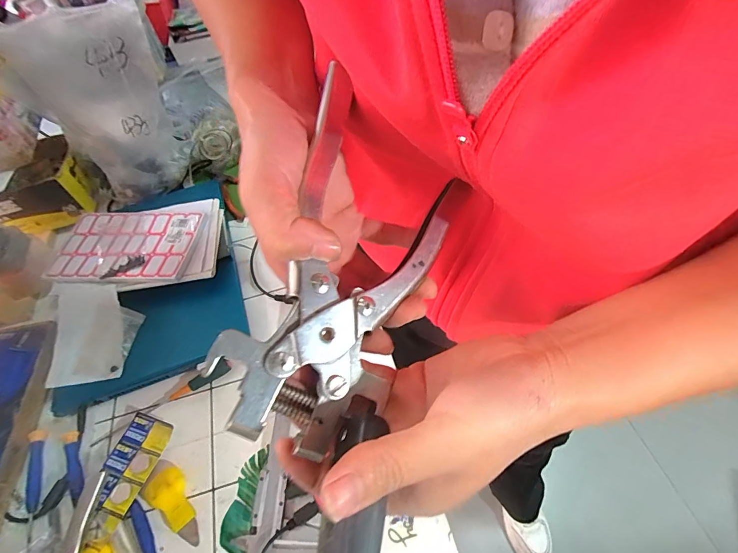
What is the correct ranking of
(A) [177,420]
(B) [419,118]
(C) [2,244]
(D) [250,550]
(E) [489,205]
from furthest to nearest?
1. (C) [2,244]
2. (A) [177,420]
3. (D) [250,550]
4. (E) [489,205]
5. (B) [419,118]

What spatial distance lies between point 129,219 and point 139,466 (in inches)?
13.28

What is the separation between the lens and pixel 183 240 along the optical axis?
51.5 cm

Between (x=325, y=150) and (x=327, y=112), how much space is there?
2.3cm

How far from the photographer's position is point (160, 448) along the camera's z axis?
1.348 ft

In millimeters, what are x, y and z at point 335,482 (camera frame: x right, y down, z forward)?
(-11, 69, 124)

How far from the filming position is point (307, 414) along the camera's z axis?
0.536 ft

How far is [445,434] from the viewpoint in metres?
0.135

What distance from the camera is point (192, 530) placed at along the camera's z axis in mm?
362

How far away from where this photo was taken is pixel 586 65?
12.5 cm

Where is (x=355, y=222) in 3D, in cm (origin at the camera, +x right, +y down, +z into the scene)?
(-0.8, -3.4, 23.0)

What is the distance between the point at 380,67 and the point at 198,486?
427 mm

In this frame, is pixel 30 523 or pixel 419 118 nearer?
pixel 419 118

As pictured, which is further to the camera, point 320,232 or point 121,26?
point 121,26

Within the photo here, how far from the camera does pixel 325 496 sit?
121 mm

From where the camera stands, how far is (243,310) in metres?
0.500

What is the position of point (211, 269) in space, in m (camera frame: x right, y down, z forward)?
(-0.209, -0.010, 0.494)

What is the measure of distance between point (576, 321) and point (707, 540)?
1288 mm

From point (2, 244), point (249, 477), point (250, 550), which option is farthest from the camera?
point (2, 244)

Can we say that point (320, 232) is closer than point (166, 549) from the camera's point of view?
Yes

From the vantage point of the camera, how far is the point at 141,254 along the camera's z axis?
1.652 feet

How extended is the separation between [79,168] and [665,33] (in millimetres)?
761

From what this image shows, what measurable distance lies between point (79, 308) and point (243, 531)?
0.337 m
